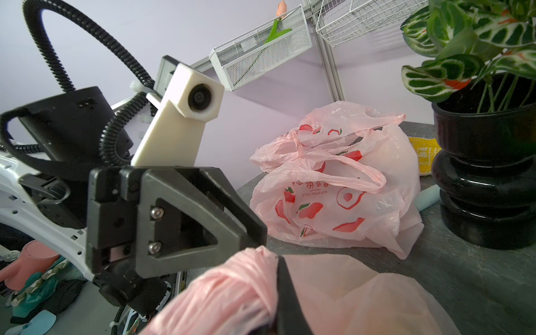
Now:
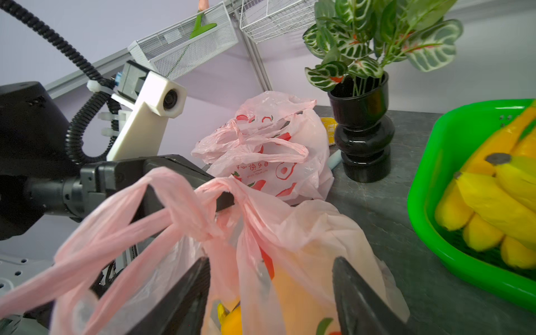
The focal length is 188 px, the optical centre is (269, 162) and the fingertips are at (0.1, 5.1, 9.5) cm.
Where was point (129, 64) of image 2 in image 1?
[164, 59]
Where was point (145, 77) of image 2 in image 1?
[174, 71]
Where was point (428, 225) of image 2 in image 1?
out of view
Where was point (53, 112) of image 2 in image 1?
[101, 114]
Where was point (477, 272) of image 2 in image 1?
out of view
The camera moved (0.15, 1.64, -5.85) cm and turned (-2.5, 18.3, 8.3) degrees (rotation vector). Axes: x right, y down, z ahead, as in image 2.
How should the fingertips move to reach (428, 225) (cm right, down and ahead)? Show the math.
In image 1: out of view, so can't triangulate
Depth ≈ 20.3 cm
Right of the camera ≈ 17.2 cm
Down from the camera ≈ 6.3 cm
From the fingertips = (right, down, depth) − fingertips = (17.2, 6.3, 20.3) − (0.1, 5.1, 9.5) = (17.1, 1.2, 10.8) cm
Would the fingertips close on that exact spot? no
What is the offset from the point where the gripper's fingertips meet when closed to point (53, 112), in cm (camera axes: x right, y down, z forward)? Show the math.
In image 1: (101, 114)
Lens distortion: small
Without the rotation = (101, 114) rotated by (2.5, -18.3, -8.3) degrees = (-72, 122)
Parallax in x = -72 − 53 = -125 px
Pixels from centre = -72 − 269 = -341 px
Depth = (focal length × move right − pixels from centre × move ahead) / parallax = (188 × 0.15 − (-341) × (-5.85)) / (-125) = (28.2 − 1994.85) / (-125) = -1966.65 / (-125) = 15.7 cm
Right of the camera ≈ -18.1 cm
Down from the camera ≈ -3.9 cm
From the fingertips = (right, down, depth) − fingertips = (-18.1, -3.9, 15.7) − (0.1, 5.1, 9.5) = (-18.2, -9.0, 6.2) cm
Would the fingertips close on that exact spot? no
